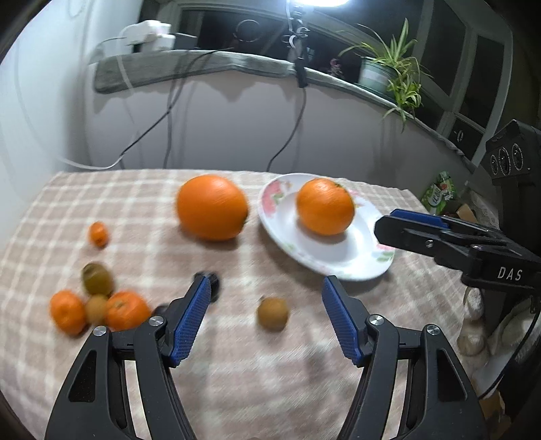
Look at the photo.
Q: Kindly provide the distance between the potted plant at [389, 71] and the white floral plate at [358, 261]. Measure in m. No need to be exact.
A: Approximately 0.55 m.
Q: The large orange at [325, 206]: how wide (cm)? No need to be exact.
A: I'd estimate 7 cm.
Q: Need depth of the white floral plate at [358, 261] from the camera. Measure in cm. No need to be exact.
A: Somewhere near 22 cm.
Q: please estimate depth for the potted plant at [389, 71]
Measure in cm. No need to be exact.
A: Somewhere near 39 cm.
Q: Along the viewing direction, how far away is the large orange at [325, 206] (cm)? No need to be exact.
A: Somewhere near 21 cm.
